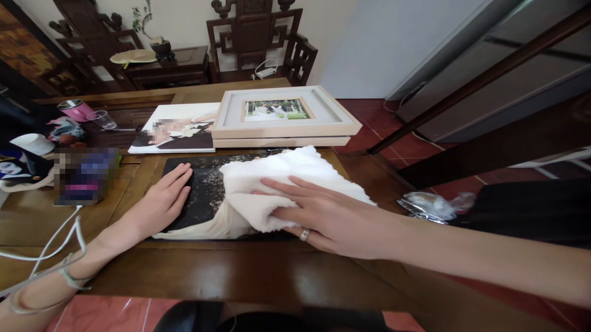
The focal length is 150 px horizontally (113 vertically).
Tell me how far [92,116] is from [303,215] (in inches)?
27.92

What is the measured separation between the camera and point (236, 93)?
15.85 inches

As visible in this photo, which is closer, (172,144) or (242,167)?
(242,167)

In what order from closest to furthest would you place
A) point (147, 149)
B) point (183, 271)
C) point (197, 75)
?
point (183, 271), point (147, 149), point (197, 75)

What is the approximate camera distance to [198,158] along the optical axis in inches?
10.17

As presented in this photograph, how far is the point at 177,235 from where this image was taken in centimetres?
16.4

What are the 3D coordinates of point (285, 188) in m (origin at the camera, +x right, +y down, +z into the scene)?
(-0.012, 0.041, 0.224)

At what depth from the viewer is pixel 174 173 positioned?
0.203 metres

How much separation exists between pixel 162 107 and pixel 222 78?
913mm

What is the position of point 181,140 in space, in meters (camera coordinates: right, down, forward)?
(-0.246, -0.082, 0.279)

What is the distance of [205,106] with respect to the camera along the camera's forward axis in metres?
0.383

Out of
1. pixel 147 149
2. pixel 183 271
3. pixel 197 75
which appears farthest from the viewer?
pixel 197 75

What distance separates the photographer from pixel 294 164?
25.8 cm

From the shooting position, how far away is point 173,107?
0.348 metres

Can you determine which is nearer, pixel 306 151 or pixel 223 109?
pixel 306 151

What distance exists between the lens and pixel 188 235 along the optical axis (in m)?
0.170

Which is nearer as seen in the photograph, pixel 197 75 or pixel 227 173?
pixel 227 173

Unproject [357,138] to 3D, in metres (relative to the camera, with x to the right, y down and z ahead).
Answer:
(0.496, -0.330, 1.725)

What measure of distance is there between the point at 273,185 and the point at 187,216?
146mm

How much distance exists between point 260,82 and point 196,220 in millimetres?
660

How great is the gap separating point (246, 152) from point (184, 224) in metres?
0.216

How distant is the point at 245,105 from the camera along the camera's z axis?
375 millimetres

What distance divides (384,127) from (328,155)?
5.529 ft
